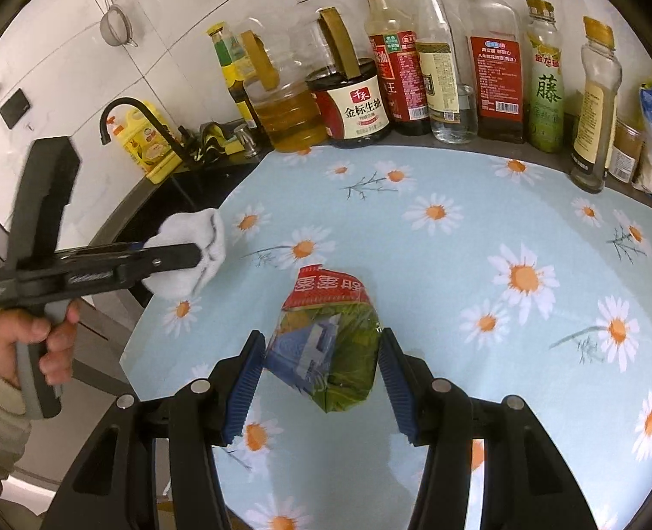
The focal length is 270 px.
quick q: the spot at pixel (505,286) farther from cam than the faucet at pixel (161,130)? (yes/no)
no
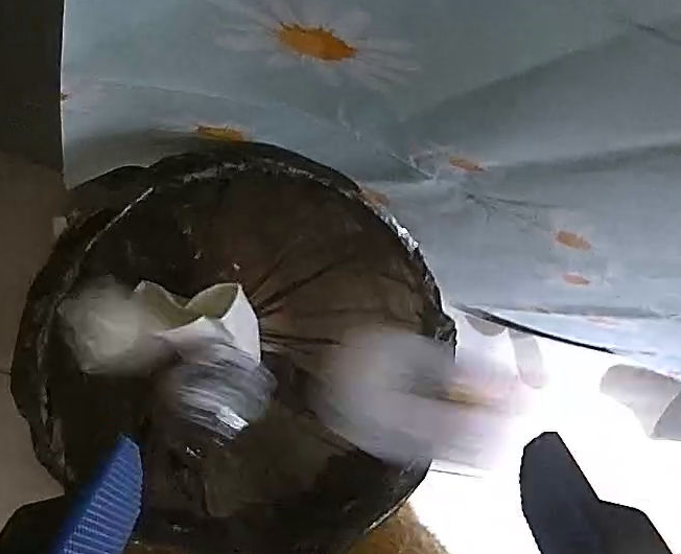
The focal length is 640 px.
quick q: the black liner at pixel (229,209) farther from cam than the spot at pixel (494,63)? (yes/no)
yes
